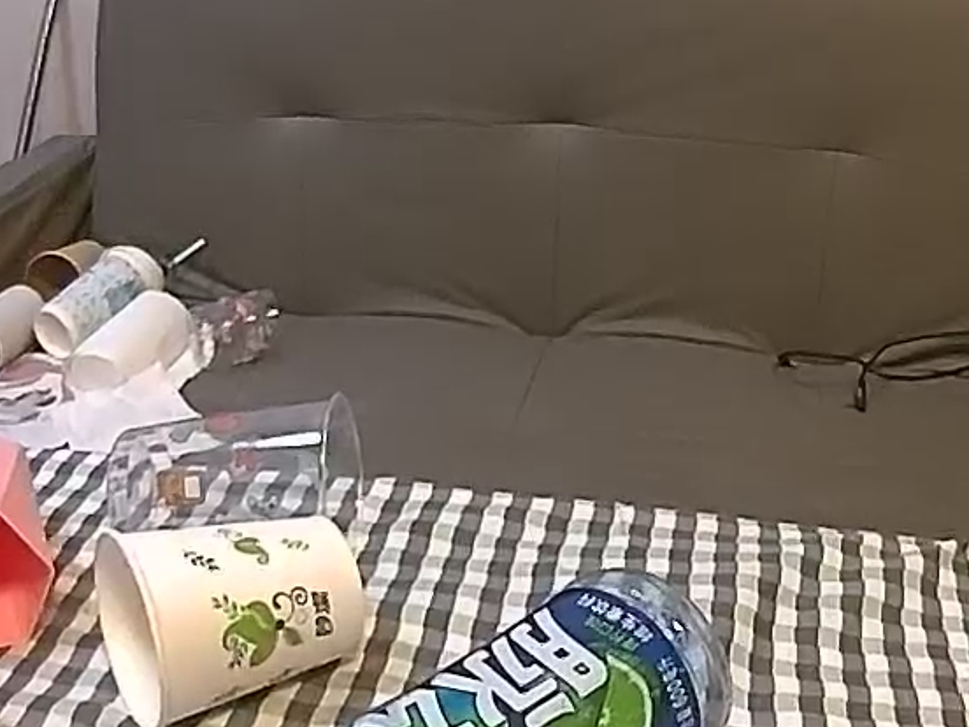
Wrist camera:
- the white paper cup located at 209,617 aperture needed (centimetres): 5.7
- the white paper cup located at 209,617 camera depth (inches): 13.5
